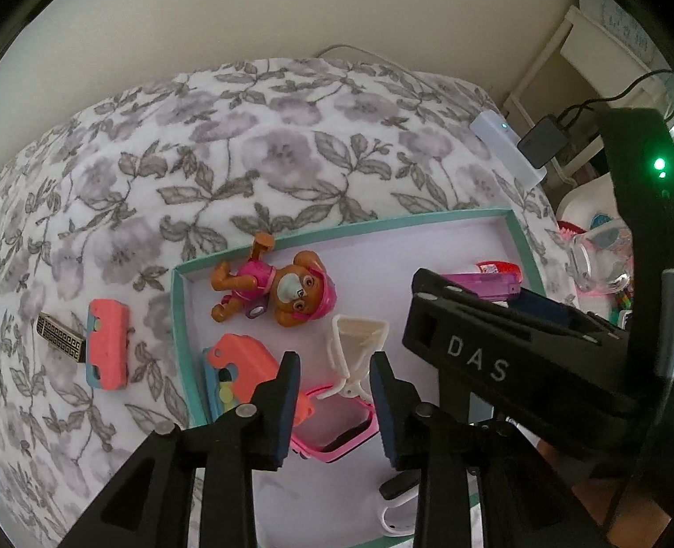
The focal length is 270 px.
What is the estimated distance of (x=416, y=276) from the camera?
147 millimetres

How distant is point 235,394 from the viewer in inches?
5.57

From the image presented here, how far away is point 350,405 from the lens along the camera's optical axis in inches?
6.74

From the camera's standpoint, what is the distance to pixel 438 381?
0.608ft

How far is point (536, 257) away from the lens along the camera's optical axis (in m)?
0.245

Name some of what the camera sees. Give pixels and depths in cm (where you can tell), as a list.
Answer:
- teal-rimmed box lid (181, 305): 15.9 cm
- pink case (334, 424): 16.5 cm
- patterned metal lighter (62, 342)
- cream clip (356, 349): 14.2 cm
- coral toy car (241, 367): 14.4 cm

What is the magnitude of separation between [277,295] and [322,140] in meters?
0.166

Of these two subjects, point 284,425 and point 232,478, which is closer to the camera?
point 232,478

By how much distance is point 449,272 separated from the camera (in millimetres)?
215

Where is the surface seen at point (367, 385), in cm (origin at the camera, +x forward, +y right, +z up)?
(16.1, 2.0, -7.0)

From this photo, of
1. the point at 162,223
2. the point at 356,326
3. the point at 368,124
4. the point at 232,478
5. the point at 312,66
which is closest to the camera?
the point at 232,478

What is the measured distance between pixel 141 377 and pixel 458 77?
60.9cm

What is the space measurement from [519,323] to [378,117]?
27.4 centimetres

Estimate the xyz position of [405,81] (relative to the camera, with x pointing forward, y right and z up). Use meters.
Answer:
(0.307, 0.097, 0.275)

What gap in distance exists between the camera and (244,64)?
0.907ft

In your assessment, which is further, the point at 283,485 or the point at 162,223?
the point at 162,223

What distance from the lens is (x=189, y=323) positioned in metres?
0.165

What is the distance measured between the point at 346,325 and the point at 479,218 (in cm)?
17.1
